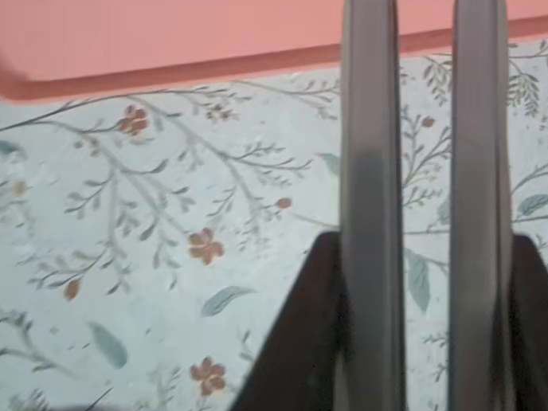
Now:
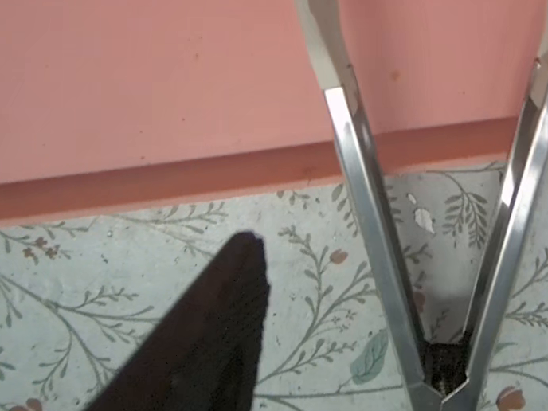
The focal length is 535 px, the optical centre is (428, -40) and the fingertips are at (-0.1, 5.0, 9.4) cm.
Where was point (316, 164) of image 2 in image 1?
[408, 47]
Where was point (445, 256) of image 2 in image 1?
[508, 123]
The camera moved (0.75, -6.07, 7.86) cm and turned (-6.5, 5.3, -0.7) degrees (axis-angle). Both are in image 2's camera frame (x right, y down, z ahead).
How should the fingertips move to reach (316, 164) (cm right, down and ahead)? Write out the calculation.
In image 1: (408, 47)
Lens distortion: small
With the camera's turn undone = (408, 47) rotated by (6.5, -5.3, 0.7) degrees = (358, -15)
Parallax in y = -15 - 164 = -179 px
Pixels from centre = -15 - (-40) = 25 px
Depth = (focal length * move down - pixels from centre * move ahead) / parallax = (535 * (-6.07) - 25 * 7.86) / (-179) = (-3247.45 - 196.5) / (-179) = -3443.95 / (-179) = 19.2 cm
Right of the camera ~ -4.0 cm
Down from the camera ~ 6.9 cm
From the fingertips = (right, down, depth) - fingertips = (-4.0, 6.9, 19.2) - (-0.1, 5.0, 9.4) = (-3.9, 1.9, 9.8) cm
Between the fingers? no
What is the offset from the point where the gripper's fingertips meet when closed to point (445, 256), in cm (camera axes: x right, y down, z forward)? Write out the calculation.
In image 1: (508, 123)
Lens distortion: small
With the camera's turn undone = (508, 123) rotated by (6.5, -5.3, 0.7) degrees = (455, 58)
Parallax in y = 58 - 256 = -198 px
Pixels from centre = 58 - (-40) = 98 px
Depth = (focal length * move down - pixels from centre * move ahead) / parallax = (535 * (-6.07) - 98 * 7.86) / (-198) = (-3247.45 - 770.28) / (-198) = -4017.73 / (-198) = 20.3 cm
Right of the camera ~ 0.7 cm
Down from the camera ~ 10.5 cm
From the fingertips = (right, down, depth) - fingertips = (0.7, 10.5, 20.3) - (-0.1, 5.0, 9.4) = (0.8, 5.5, 10.9) cm
Between the fingers? no
